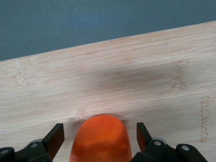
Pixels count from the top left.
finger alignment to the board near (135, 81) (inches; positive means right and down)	[1.6, -2.5]
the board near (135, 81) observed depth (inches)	6.0
